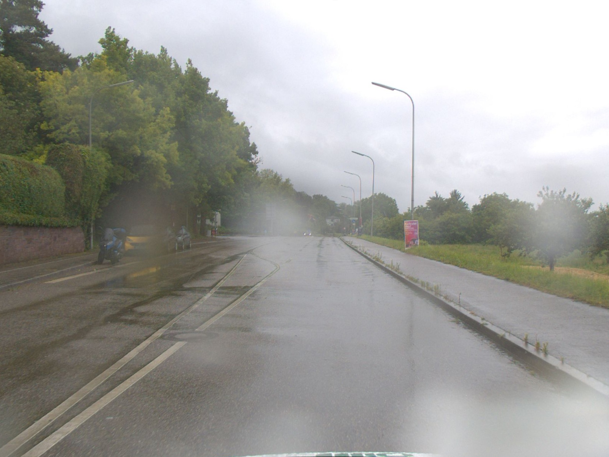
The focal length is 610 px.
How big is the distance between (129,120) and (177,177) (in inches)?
384

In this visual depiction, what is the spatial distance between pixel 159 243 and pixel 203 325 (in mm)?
22227

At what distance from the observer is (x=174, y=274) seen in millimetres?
18786

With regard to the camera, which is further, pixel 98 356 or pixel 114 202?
pixel 114 202

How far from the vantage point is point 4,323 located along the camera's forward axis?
974cm

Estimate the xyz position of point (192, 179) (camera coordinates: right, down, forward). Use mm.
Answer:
(-8049, -3342, 44452)

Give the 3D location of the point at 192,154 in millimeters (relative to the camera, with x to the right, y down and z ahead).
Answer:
(-8318, -5232, 45994)

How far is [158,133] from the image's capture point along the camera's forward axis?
127 ft

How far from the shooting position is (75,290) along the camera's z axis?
14483 mm

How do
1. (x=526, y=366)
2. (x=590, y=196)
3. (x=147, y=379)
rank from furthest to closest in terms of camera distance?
(x=590, y=196) → (x=526, y=366) → (x=147, y=379)

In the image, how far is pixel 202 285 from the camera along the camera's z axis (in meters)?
15.8

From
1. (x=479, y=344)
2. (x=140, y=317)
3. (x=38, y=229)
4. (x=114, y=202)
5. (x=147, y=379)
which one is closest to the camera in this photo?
(x=147, y=379)

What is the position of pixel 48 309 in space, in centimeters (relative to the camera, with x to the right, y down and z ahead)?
(-453, 137, 1113)

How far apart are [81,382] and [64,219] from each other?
2388 cm

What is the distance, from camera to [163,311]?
10.9 meters

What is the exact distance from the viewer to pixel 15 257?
2269 centimetres

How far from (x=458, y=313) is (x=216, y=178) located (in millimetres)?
40692

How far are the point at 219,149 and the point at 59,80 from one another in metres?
13.9

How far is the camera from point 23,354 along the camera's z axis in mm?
7366

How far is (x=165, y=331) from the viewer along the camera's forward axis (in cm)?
900

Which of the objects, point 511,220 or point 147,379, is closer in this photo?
point 147,379

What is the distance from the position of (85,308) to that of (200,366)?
17.2 feet

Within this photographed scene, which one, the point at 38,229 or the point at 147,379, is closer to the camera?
the point at 147,379
